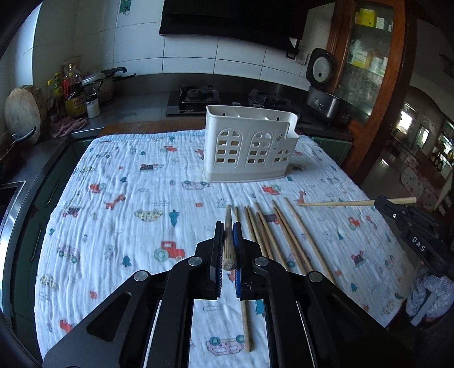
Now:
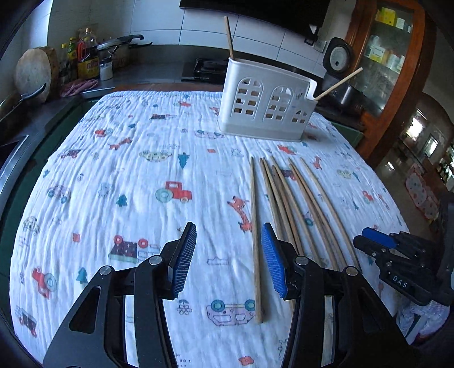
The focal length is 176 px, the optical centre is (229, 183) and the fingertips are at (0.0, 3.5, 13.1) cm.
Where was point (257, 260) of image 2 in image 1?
[243, 304]
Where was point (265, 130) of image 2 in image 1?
[249, 174]
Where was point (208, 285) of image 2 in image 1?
[206, 326]
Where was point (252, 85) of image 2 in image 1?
[231, 136]
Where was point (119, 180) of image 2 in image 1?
[120, 241]
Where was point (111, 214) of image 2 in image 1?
[119, 273]
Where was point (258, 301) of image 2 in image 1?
[246, 335]
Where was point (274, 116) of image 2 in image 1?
[256, 160]
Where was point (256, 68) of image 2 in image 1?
[233, 119]
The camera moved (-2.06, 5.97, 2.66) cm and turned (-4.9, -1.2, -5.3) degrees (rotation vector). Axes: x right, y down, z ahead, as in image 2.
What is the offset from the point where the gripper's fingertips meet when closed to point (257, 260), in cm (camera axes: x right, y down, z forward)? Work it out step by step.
In image 1: (243, 304)
Lens distortion: too large to triangulate
Estimated depth ≈ 16.9 cm
Right of the camera ≈ 2.9 cm
Down from the camera ≈ 8.1 cm
Offset = (right, down, depth) - fingertips = (2.9, 8.1, 16.9) - (0.0, 3.5, 13.1) = (2.9, 4.6, 3.8) cm
Would closing now pinch that exact spot? no
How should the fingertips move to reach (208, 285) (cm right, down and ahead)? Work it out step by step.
In image 1: (206, 326)
Lens distortion: too large to triangulate
Estimated depth ≈ 14.7 cm
Right of the camera ≈ -1.9 cm
Down from the camera ≈ 9.8 cm
Offset = (right, down, depth) - fingertips = (-1.9, 9.8, 14.7) - (0.0, 3.5, 13.1) = (-1.9, 6.3, 1.6) cm
Would closing now pinch that exact spot? no
